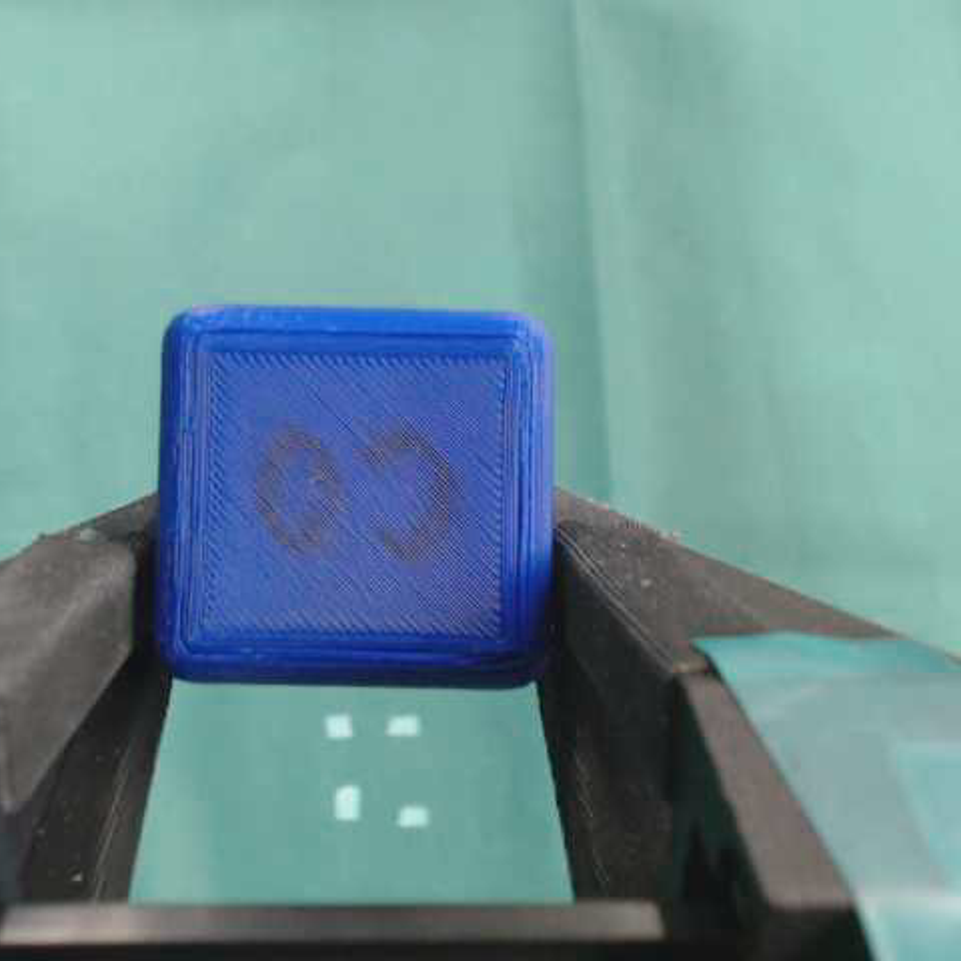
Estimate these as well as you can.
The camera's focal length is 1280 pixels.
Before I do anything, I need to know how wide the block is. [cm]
4.2
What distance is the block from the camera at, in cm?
13.8
